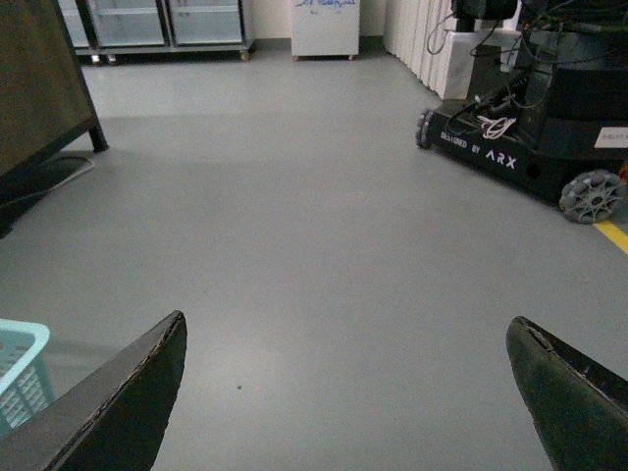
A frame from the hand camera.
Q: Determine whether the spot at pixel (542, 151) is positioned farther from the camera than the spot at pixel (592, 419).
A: yes
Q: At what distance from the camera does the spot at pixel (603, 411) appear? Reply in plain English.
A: The camera is separated from the spot at pixel (603, 411) by 7.0cm.
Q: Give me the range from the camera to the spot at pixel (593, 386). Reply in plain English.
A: The photo places the spot at pixel (593, 386) at a depth of 7.3cm.
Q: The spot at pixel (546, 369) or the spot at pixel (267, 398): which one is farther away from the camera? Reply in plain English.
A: Comparing the spot at pixel (267, 398) and the spot at pixel (546, 369), the more distant object is the spot at pixel (267, 398).
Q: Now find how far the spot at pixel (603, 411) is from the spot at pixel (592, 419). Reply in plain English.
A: Taking depth into account, the spot at pixel (592, 419) and the spot at pixel (603, 411) are 0.4cm apart.
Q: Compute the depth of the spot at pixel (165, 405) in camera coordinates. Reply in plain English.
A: The estimated depth of the spot at pixel (165, 405) from the camera is 8.8cm.
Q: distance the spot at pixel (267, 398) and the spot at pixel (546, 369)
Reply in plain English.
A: The estimated distance from the spot at pixel (546, 369) to the spot at pixel (267, 398) is 63.5cm.
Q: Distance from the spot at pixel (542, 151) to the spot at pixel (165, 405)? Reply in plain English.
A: Measured point to point, the spot at pixel (165, 405) and the spot at pixel (542, 151) are 116.4cm apart.
